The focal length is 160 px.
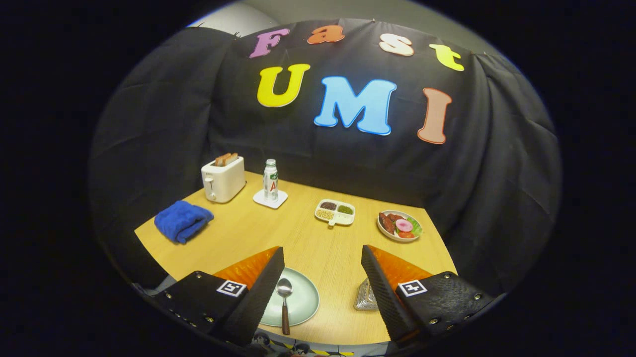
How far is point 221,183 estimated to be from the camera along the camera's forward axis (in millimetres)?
603

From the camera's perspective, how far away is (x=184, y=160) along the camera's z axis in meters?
0.832

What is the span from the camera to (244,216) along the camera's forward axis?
1.880 feet

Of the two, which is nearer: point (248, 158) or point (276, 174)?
point (276, 174)

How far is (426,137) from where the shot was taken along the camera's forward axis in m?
0.621

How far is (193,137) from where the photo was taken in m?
0.849

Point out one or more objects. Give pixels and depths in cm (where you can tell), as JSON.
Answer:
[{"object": "folded blue cloth", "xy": [182, 221]}, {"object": "spoon", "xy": [284, 302], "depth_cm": 25.3}, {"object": "pale green plate", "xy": [304, 297], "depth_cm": 27.6}, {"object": "metal wire cutlery holder", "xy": [365, 297]}, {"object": "wooden table", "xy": [298, 238], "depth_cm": 49.4}, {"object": "bottle", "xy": [270, 180], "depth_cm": 65.1}]

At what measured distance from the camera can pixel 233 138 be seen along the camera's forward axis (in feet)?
2.996

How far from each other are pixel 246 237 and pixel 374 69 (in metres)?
0.952

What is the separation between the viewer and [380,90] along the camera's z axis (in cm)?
58.7

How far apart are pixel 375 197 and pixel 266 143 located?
697mm

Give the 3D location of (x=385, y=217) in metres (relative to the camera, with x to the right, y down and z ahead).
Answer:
(0.255, 0.148, 0.603)

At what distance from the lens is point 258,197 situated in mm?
717

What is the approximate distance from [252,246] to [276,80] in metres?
0.907

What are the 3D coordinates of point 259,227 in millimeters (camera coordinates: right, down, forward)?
(-216, 170, 518)

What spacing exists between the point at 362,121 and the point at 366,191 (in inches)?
15.86

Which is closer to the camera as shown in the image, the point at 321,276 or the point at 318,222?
the point at 321,276

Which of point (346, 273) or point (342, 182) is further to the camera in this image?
point (342, 182)
